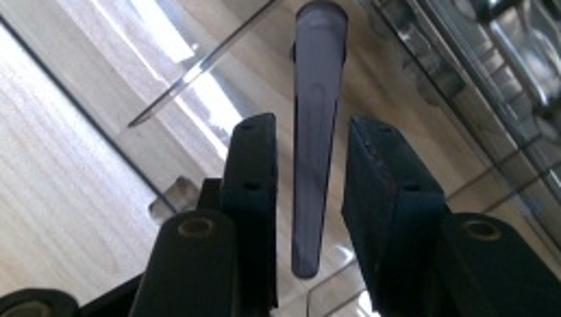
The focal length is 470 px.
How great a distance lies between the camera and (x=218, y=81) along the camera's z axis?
16.2 cm

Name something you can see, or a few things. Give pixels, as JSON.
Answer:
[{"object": "slim grey tapered plastic stick", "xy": [314, 127]}]

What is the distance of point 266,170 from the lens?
0.08m

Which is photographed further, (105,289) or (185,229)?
(105,289)

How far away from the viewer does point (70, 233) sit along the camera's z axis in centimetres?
17.6

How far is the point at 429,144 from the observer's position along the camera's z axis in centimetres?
16.6

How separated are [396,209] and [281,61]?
95 mm

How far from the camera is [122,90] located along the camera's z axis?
163 mm

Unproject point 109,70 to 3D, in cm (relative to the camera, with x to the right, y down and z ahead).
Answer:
(-5.9, -3.1, 16.1)

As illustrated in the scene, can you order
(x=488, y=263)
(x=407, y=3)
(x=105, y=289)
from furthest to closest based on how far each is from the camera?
1. (x=105, y=289)
2. (x=407, y=3)
3. (x=488, y=263)

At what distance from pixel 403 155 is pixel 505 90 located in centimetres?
9.4

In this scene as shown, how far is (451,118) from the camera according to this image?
6.44 inches

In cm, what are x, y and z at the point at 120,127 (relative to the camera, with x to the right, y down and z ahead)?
(-5.7, -1.1, 16.6)

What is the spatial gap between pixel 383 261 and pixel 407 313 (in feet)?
0.04

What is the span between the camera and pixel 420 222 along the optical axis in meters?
0.08

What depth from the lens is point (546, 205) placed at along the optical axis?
0.17m

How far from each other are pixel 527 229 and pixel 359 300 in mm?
66

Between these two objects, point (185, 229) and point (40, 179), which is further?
point (40, 179)
